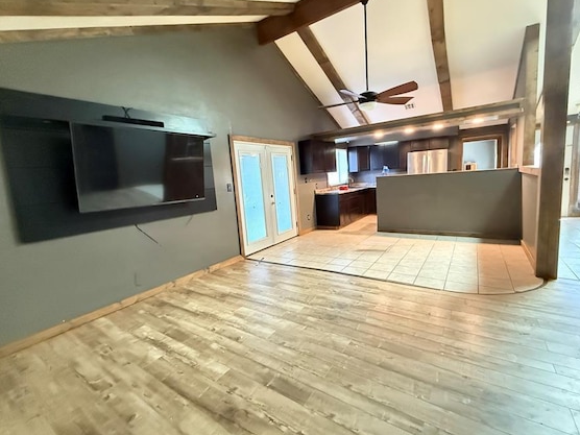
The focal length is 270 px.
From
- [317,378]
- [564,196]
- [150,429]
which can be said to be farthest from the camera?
[564,196]

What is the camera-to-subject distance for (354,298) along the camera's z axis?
9.65 ft

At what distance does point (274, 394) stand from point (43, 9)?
3397mm

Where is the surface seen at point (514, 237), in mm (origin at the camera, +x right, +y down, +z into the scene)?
(3958, 341, 4812)

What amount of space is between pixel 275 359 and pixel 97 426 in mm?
1146

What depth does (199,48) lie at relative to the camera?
392cm

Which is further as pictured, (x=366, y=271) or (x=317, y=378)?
(x=366, y=271)

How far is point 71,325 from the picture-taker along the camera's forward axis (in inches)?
106

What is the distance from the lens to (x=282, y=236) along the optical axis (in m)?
5.78

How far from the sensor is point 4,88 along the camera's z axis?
225cm

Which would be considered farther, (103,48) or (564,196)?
(564,196)

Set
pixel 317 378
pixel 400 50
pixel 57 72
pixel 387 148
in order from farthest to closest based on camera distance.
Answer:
1. pixel 387 148
2. pixel 400 50
3. pixel 57 72
4. pixel 317 378

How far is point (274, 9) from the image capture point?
3.88 m

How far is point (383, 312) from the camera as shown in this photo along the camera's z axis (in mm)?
2629

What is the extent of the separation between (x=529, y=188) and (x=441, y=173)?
1.54 metres

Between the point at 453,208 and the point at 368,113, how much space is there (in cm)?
355

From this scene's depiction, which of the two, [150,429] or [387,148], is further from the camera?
[387,148]

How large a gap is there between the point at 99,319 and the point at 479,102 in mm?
8690

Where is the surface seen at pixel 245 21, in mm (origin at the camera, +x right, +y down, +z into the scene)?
(-771, -3384, 4478)

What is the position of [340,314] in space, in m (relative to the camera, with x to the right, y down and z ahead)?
(0.49, 0.94, 2.64)

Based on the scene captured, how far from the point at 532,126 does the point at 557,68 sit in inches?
97.8

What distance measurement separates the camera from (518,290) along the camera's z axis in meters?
2.91

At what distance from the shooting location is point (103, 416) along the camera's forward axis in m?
1.64
